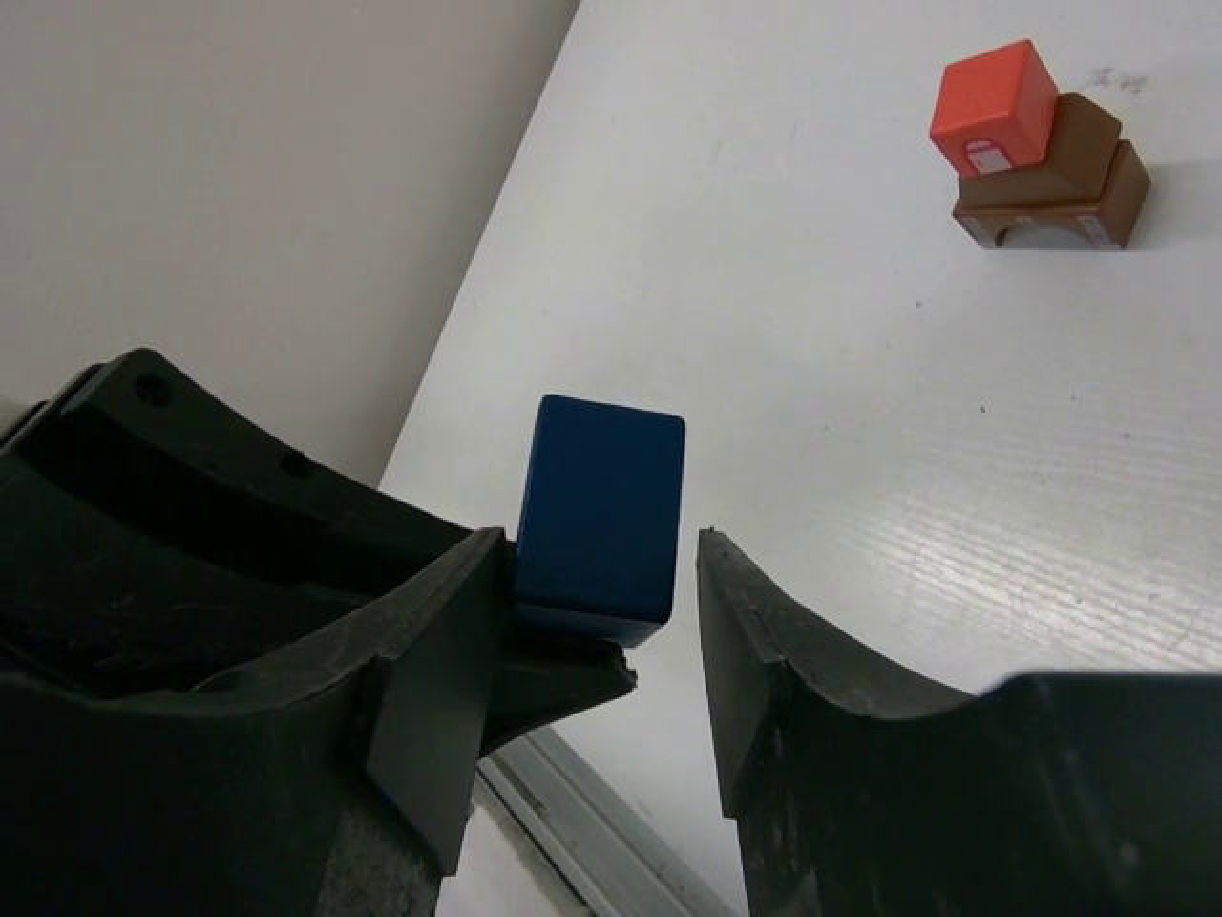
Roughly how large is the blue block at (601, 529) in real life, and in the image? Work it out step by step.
True span ≈ 4.5 cm
Opposite edges: (584, 634), (621, 408)
Apparent span = √((621 - 584)² + (634 - 408)²) = 229 px
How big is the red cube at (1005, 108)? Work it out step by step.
True span ≈ 4.3 cm
Opposite edges: (931, 132), (1057, 93)
Apparent span = √((1057 - 931)² + (132 - 93)²) = 132 px
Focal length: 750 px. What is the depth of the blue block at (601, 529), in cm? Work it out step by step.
Depth = focal length · true span / apparent span = 750 · 4.5 / 229 = 14.7 cm
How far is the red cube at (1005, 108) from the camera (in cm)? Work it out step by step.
Depth = focal length · true span / apparent span = 750 · 4.3 / 132 = 24.4 cm
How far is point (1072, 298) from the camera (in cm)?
29.3
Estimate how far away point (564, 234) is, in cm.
61.8
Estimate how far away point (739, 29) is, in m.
0.523
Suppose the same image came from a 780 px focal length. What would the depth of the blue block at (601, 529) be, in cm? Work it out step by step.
Depth = focal length · true span / apparent span = 780 · 4.5 / 229 = 15.3 cm
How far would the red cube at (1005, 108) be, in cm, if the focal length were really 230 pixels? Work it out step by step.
Depth = focal length · true span / apparent span = 230 · 4.3 / 132 = 7.5 cm
